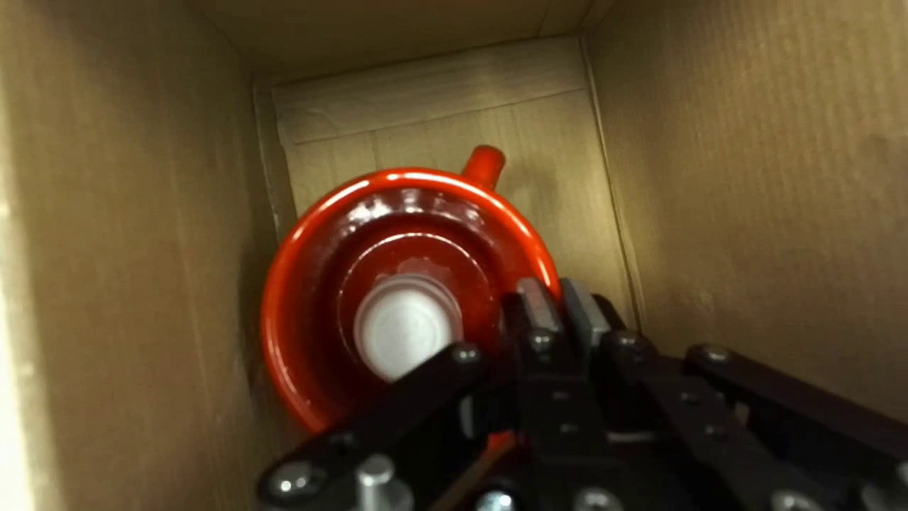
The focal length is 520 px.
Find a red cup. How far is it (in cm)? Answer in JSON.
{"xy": [425, 244], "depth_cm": 18.2}
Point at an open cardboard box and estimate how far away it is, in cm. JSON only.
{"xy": [164, 248], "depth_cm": 13.9}
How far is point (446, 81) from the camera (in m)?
0.247
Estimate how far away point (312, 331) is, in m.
0.170
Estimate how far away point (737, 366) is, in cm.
11.7
